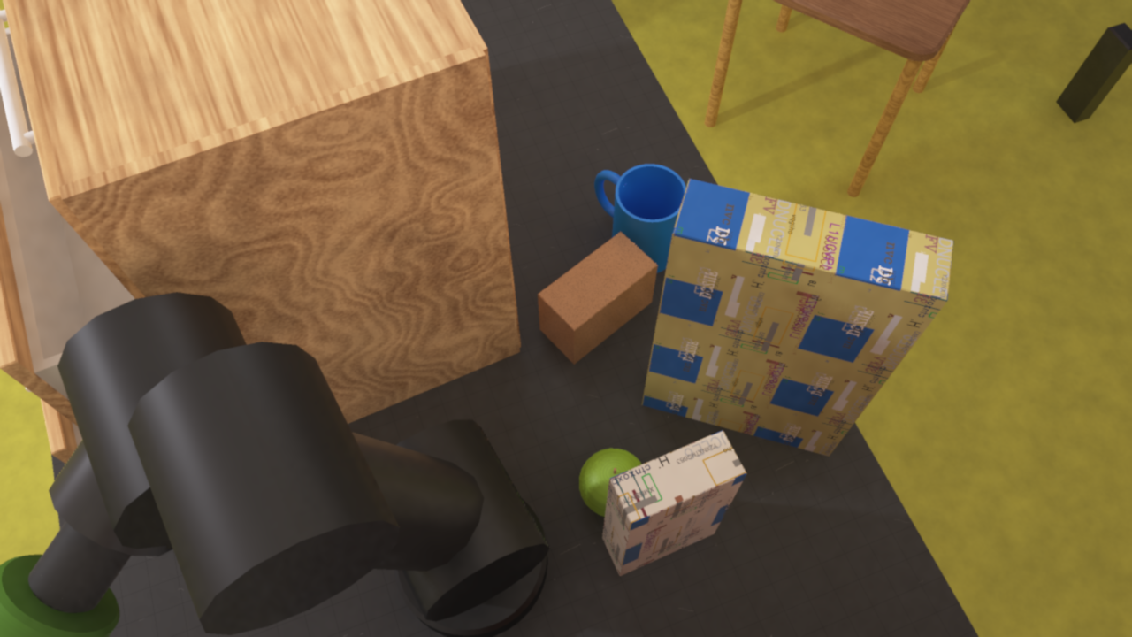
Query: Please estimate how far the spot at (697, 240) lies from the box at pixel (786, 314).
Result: roughly 103 millimeters
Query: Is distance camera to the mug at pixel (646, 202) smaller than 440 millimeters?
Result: nope
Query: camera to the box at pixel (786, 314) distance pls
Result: roughly 668 millimeters
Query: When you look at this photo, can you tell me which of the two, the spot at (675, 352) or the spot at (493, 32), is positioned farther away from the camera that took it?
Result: the spot at (493, 32)
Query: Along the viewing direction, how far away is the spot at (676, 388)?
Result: roughly 837 millimeters
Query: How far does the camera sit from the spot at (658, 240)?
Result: roughly 909 millimeters
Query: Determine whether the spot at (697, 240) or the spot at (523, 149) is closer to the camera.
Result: the spot at (697, 240)
